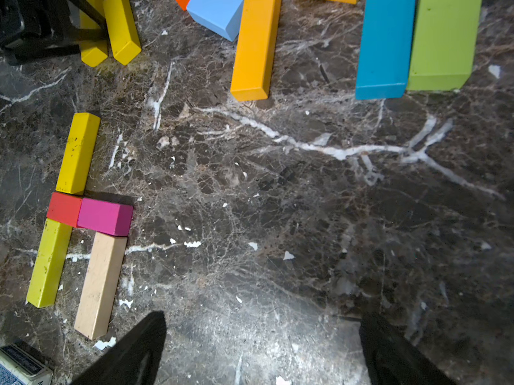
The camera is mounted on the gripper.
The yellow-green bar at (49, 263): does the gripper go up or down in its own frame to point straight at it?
down
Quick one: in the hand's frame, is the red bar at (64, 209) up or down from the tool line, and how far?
0.031 m down
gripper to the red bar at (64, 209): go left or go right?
left
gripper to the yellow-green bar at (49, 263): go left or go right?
left
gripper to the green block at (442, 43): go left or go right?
right
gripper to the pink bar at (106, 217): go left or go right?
left
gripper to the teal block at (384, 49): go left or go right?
right
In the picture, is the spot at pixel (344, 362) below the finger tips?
yes
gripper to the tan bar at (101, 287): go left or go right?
left
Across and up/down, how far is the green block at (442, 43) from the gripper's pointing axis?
0.106 m right, 0.107 m up
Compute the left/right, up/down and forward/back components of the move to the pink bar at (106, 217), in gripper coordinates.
0.155 m left, 0.024 m down, 0.120 m forward
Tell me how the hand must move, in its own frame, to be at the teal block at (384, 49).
0.078 m right, 0.105 m up, 0.102 m forward
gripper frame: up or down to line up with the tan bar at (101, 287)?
down
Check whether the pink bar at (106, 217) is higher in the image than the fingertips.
yes
